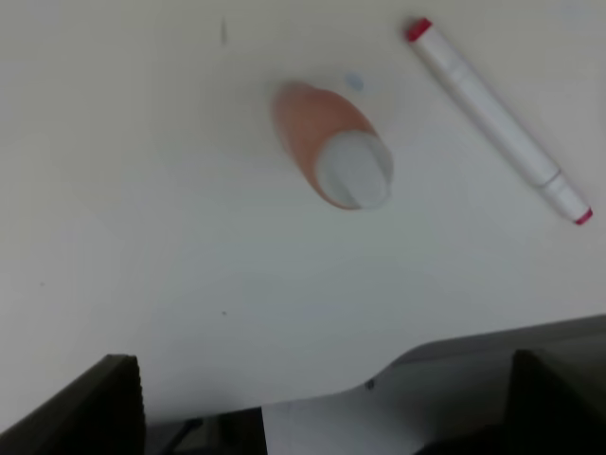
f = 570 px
For alignment with the marker, the direction of travel is right.
To reach the upright pink bottle, the hand has to go right.
From the wrist cam's viewpoint, getting the tool on the marker means going up.
Projected onto the approach axis, the distance from the fingertips to the marker comes to 171 mm.
To line the gripper up with the upright pink bottle in its own frame, it must move 4 mm up.
Looking through the camera, the upright pink bottle is about 263 mm away.
